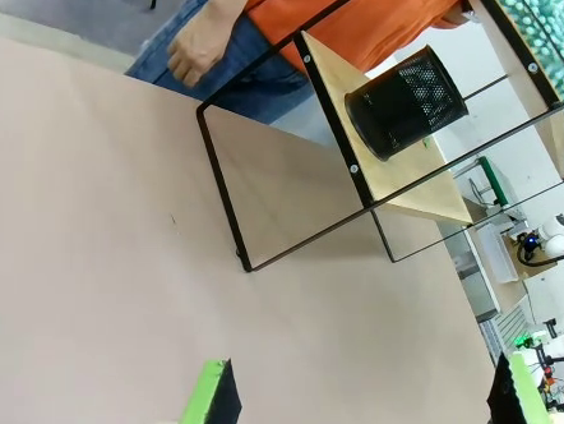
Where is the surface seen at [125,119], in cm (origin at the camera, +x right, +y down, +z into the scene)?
(-15.7, -9.3, 43.9)

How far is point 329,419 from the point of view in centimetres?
46.6

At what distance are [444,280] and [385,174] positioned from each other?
644mm

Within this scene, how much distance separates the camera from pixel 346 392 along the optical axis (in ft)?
1.680

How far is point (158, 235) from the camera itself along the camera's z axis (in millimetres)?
407

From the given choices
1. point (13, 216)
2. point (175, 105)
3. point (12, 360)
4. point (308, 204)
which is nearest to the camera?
point (12, 360)

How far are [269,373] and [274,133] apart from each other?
14.30 inches

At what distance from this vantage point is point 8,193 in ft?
0.991

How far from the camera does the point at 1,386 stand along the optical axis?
0.778 feet

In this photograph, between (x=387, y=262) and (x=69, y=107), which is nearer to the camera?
(x=69, y=107)

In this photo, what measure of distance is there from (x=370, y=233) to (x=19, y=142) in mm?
587

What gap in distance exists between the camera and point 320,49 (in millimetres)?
470

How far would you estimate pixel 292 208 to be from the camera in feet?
2.021

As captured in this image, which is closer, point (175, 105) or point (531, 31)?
point (531, 31)

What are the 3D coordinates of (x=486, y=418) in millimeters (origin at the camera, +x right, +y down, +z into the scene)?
(427, 433, 837)

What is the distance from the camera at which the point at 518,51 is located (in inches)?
13.02

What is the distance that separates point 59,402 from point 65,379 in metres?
0.017
